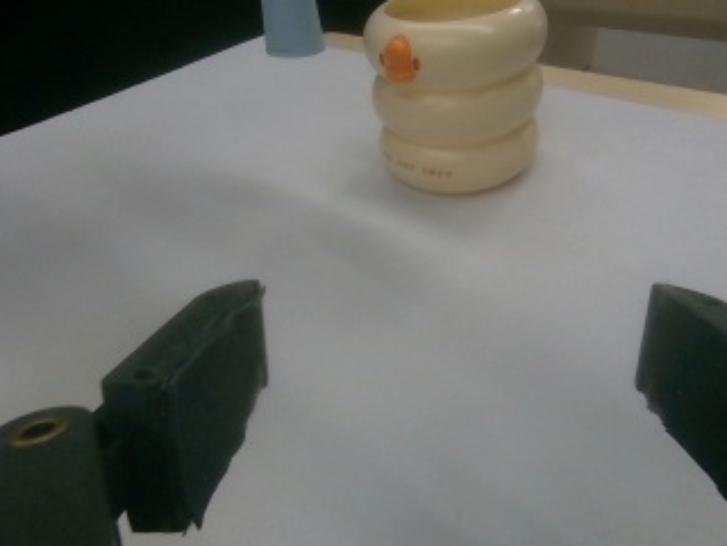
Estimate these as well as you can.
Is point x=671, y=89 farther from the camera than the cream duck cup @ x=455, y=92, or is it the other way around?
Point x=671, y=89 is further.
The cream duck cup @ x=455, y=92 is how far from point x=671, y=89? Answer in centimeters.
Somewhere around 27.3 centimeters.
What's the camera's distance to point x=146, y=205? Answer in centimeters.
Depth: 35.2 centimeters.
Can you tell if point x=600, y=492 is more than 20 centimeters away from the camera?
No
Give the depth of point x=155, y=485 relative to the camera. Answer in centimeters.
It's 6.9 centimeters away.
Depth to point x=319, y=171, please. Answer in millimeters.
355 millimeters from the camera.
